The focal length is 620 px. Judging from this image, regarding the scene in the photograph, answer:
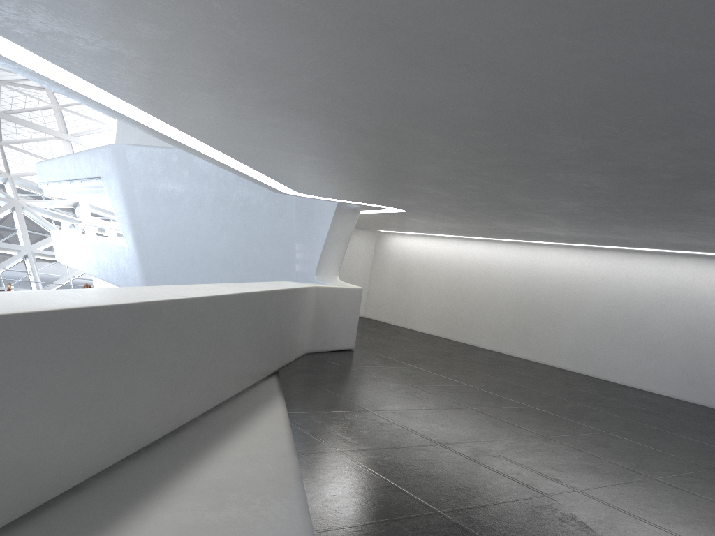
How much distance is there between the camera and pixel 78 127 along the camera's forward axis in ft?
168

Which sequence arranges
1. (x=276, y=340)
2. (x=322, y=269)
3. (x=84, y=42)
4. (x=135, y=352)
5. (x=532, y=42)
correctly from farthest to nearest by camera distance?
1. (x=322, y=269)
2. (x=276, y=340)
3. (x=135, y=352)
4. (x=84, y=42)
5. (x=532, y=42)

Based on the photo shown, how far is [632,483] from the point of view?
8.25 m

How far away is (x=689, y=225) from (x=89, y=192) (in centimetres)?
2750

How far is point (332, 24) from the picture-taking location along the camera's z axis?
12.9 ft

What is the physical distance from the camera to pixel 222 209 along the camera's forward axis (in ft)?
73.5

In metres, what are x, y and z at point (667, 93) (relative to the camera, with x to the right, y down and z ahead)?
(2.25, -1.27, 4.49)

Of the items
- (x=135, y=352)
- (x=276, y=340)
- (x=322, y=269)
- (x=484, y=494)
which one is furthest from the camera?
(x=322, y=269)

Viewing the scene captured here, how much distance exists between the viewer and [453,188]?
1064 centimetres

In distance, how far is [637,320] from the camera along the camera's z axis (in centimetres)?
1760

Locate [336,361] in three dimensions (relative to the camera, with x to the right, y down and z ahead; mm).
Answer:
(-504, 2206, 14654)

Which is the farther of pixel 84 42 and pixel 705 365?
pixel 705 365

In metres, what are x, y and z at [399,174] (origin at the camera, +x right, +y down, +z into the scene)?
(0.65, -1.47, 9.74)

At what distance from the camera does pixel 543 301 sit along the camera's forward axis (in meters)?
20.2

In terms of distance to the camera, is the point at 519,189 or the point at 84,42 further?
the point at 519,189

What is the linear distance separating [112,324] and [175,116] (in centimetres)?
268

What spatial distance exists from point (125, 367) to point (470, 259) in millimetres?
17936

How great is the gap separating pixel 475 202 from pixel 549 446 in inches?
194

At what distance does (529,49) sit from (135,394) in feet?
16.9

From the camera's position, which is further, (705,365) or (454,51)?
(705,365)

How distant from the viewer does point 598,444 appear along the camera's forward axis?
1017 cm

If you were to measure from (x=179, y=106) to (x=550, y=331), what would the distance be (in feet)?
52.2

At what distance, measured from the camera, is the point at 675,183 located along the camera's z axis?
25.9ft
